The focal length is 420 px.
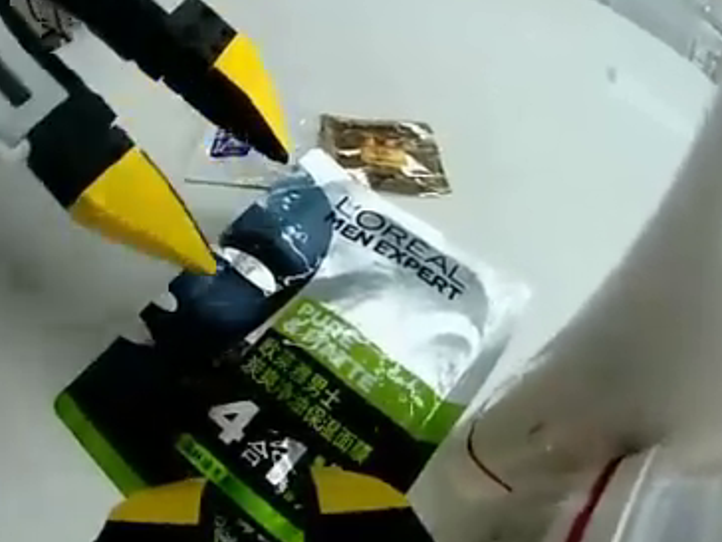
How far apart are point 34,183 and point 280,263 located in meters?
0.153

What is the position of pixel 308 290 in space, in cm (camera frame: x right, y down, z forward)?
(-2.0, 0.7, 15.6)

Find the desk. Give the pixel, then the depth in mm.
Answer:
(542, 74), 321 mm

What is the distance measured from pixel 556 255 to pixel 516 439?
133 millimetres

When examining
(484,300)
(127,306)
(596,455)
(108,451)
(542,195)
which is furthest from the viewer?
(542,195)

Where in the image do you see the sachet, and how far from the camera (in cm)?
(294, 362), 13.8 cm

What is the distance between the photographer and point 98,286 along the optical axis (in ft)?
0.477

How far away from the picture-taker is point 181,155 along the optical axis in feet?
0.646

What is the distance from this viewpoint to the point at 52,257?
0.150 meters

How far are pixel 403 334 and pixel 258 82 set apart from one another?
103 mm

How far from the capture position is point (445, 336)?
0.509ft

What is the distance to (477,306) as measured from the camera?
165 millimetres

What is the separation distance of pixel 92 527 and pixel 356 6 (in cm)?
44.1

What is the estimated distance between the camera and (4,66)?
66 millimetres

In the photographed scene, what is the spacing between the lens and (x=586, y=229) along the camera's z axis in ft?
0.678

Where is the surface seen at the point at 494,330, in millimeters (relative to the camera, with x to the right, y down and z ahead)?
(54, 23, 160)

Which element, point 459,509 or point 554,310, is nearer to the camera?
point 459,509

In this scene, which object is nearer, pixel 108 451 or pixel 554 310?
pixel 108 451

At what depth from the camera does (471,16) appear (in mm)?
387
